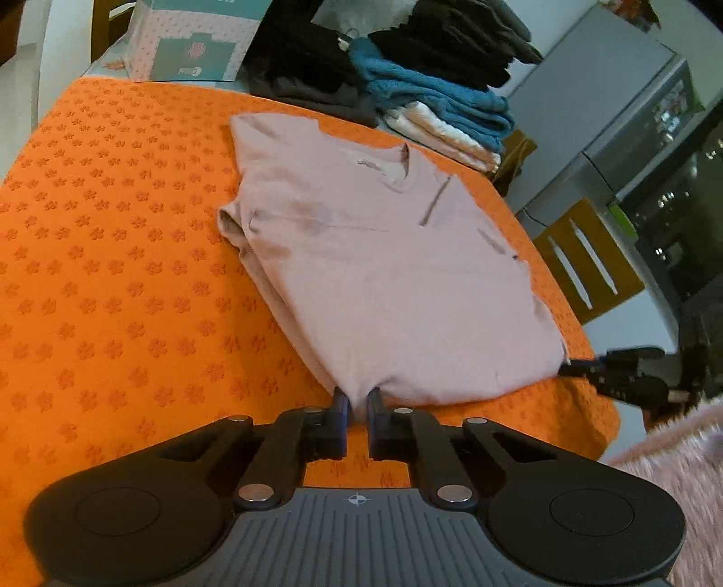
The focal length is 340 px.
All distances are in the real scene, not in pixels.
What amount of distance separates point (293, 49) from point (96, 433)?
47.9 centimetres

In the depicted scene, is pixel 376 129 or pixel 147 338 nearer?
pixel 147 338

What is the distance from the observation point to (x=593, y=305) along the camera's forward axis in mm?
982

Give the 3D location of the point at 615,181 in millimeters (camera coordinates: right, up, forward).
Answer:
(1278, 661, 1209)

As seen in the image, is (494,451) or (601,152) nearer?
(494,451)

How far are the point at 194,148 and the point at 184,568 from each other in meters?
0.333

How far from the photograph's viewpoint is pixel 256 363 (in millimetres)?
198

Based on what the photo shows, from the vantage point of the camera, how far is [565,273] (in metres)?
1.083

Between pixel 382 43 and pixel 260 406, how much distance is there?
27.17 inches

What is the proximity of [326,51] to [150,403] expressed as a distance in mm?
503

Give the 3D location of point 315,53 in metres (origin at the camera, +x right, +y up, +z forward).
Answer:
(-0.058, 0.369, 0.370)

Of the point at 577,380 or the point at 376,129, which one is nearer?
the point at 577,380

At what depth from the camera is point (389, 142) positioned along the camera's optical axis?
1.651 feet

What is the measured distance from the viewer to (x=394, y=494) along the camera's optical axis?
0.061 metres

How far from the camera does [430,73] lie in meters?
0.504

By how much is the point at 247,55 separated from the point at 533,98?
4.428ft

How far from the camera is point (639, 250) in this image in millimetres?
1344

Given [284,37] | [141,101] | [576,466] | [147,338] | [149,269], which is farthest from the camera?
[284,37]

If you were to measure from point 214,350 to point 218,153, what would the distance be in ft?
0.682

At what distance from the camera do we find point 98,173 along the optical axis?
199 mm

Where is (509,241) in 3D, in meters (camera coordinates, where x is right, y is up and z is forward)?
(0.268, 0.129, 0.541)

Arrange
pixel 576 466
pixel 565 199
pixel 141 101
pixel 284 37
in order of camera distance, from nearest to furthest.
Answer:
1. pixel 576 466
2. pixel 141 101
3. pixel 284 37
4. pixel 565 199

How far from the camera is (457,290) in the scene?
32.3 centimetres
